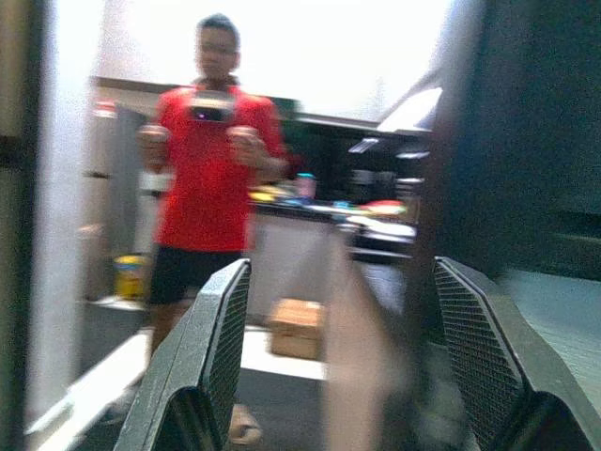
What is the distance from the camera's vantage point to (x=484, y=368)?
8.1 cm

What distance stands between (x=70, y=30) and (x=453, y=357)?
1.322 meters

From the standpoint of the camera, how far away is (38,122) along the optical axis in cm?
98.3

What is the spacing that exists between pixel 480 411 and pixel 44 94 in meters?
1.217

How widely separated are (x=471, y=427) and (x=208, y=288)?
0.225 feet

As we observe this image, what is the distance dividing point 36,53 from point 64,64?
3.61 inches

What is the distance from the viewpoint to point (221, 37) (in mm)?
1173

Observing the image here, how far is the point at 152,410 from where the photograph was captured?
0.063 meters

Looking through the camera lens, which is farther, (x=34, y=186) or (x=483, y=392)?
(x=34, y=186)

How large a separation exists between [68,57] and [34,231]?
49.5 centimetres

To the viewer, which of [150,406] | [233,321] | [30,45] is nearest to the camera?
[150,406]

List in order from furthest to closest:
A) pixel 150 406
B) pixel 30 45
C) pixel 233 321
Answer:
pixel 30 45 > pixel 233 321 > pixel 150 406

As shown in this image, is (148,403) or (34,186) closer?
(148,403)

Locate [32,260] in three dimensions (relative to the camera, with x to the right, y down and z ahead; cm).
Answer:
(-72.0, 10.4, 102.0)

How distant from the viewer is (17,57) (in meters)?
0.933

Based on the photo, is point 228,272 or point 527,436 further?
point 228,272

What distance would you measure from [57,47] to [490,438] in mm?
1287

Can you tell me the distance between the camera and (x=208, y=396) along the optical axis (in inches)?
2.71

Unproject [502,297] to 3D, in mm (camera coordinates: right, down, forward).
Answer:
(47, 17, 87)

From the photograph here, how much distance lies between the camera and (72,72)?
108.5 centimetres

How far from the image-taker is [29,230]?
3.285ft

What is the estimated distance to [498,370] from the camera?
0.075 meters

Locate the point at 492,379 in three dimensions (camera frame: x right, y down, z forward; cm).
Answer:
(4.0, 3.2, 7.7)
